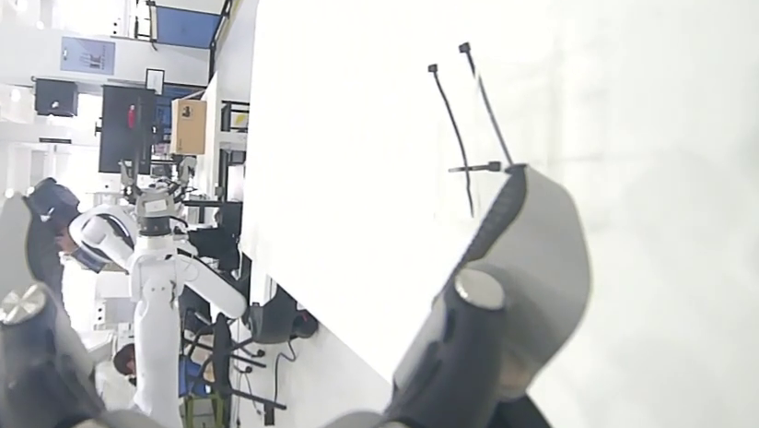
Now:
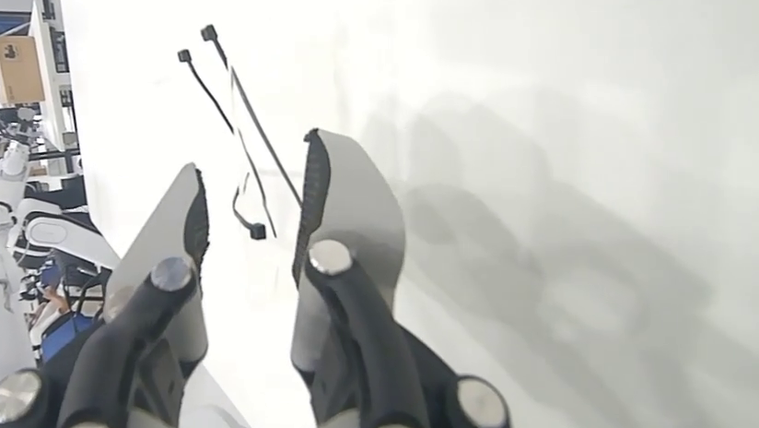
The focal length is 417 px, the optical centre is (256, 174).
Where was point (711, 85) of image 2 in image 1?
out of view
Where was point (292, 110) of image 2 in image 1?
[503, 117]
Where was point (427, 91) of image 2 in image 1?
[635, 83]
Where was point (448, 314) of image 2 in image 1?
[648, 241]
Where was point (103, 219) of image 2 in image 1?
[259, 249]
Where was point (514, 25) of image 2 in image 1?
[707, 31]
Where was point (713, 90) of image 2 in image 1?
out of view
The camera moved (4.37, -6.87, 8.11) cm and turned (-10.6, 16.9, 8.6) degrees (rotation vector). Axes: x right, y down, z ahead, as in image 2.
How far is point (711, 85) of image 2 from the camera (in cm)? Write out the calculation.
Same point in image 1: out of view, so can't triangulate
Depth ~ 7.0 cm
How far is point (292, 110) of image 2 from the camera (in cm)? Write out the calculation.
Same point in image 1: (503, 117)
Lens distortion: small
Corrected for the turn = (503, 117) rotated by (10.6, -16.9, -8.6) degrees = (350, 21)
Disparity in y = 21 - 110 = -89 px
Pixels from centre = 21 - 174 = -153 px
Depth = (focal length * move down - pixels from centre * move ahead) / disparity = (417 * (-6.87) - (-153) * 8.11) / (-89) = (-2864.79 - (-1240.83)) / (-89) = -1623.96 / (-89) = 18.2 cm
